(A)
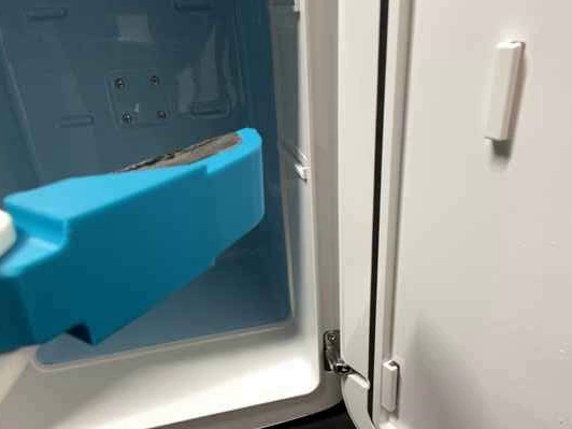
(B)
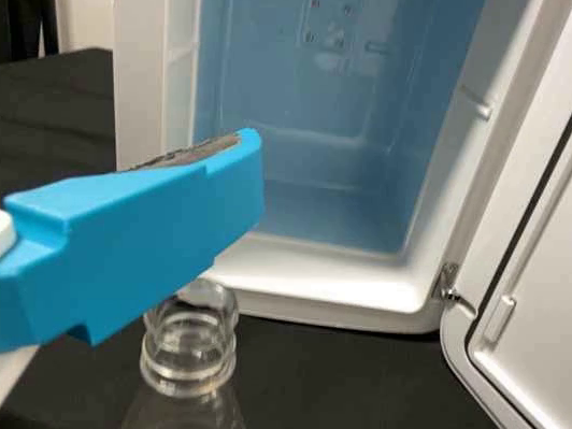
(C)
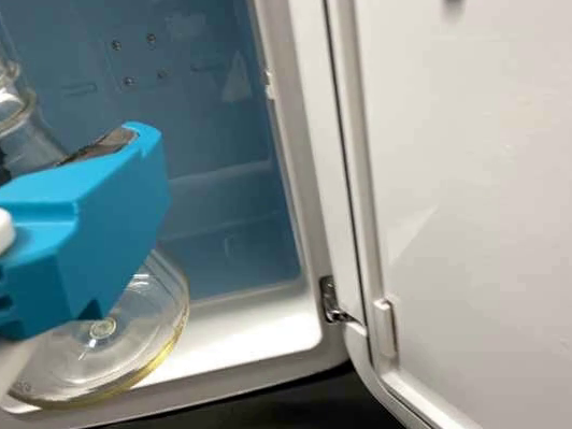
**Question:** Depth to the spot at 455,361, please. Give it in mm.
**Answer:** 204 millimetres

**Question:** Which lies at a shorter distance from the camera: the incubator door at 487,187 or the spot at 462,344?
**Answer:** the incubator door at 487,187

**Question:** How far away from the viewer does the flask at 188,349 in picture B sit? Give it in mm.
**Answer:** 179 millimetres

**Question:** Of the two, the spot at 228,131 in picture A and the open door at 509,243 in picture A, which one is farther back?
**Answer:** the spot at 228,131 in picture A

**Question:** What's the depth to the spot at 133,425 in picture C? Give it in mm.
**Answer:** 306 millimetres

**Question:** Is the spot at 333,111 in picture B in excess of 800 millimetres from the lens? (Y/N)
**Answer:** N

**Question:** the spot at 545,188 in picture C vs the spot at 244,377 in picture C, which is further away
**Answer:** the spot at 244,377 in picture C

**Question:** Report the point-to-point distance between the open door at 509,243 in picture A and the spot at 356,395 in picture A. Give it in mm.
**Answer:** 163 millimetres

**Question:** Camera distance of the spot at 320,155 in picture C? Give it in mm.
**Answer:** 233 millimetres

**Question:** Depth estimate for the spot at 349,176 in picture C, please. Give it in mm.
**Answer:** 218 millimetres

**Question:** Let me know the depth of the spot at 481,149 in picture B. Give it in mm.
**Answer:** 308 millimetres

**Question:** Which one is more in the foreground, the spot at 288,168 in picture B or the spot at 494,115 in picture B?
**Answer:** the spot at 494,115 in picture B

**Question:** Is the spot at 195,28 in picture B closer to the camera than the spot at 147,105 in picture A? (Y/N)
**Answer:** Y

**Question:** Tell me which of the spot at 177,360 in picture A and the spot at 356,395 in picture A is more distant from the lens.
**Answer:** the spot at 177,360 in picture A

